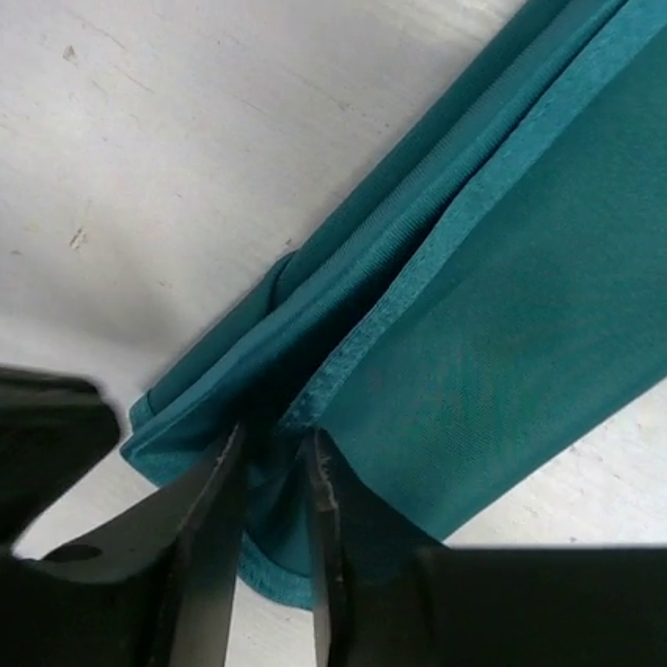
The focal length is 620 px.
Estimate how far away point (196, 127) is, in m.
0.149
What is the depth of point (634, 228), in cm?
13.5
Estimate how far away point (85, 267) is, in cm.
16.8
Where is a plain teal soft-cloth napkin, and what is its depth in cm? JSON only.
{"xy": [589, 211], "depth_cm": 13.5}
